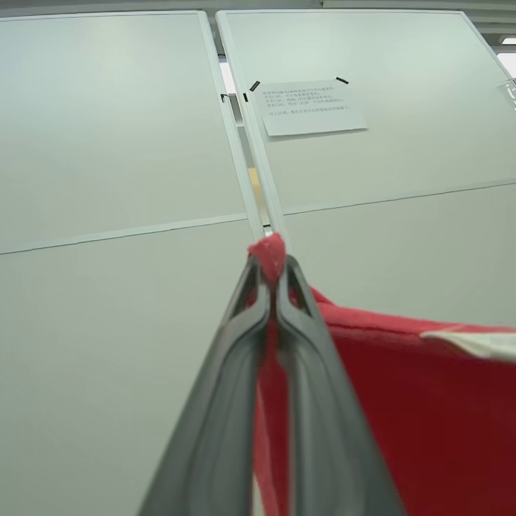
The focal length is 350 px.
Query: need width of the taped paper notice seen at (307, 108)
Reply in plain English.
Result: 0.13 m
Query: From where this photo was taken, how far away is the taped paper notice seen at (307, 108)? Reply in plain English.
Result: Its depth is about 0.92 m.
